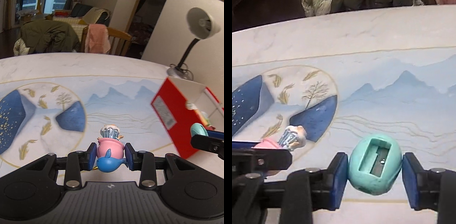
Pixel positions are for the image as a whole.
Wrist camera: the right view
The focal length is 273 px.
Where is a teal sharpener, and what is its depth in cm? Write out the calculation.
Location: (375, 167)
Endpoints: (361, 191), (388, 136)
Span in the image = sqrt((388 - 361)^2 + (191 - 136)^2) = 61 px
Actual span: about 3.1 cm
Distance from the camera = focal length * actual span / span in the image = 273 * 3.1 / 61 = 13.9 cm
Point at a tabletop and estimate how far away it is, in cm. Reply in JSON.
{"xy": [382, 36], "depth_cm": 53.8}
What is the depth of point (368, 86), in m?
0.43
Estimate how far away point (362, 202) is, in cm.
28.7
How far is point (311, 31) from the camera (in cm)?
61.1
